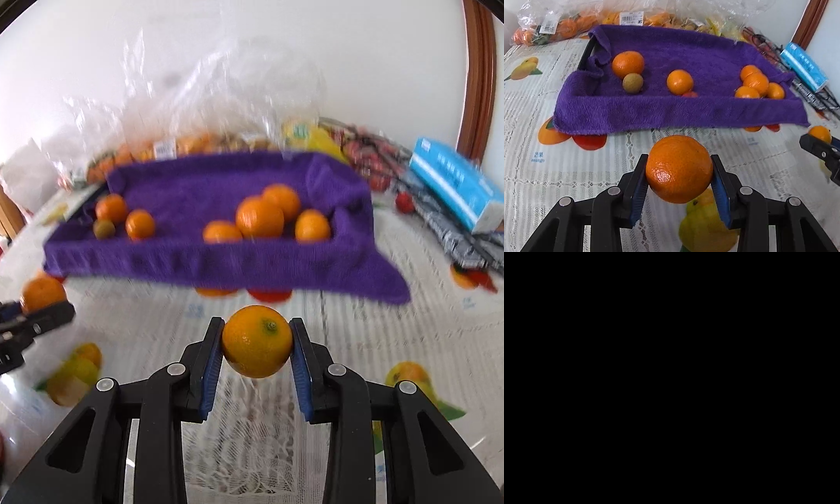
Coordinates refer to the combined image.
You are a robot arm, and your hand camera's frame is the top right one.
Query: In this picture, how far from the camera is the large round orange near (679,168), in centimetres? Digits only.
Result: 8.7
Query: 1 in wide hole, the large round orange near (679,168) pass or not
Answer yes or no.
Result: No
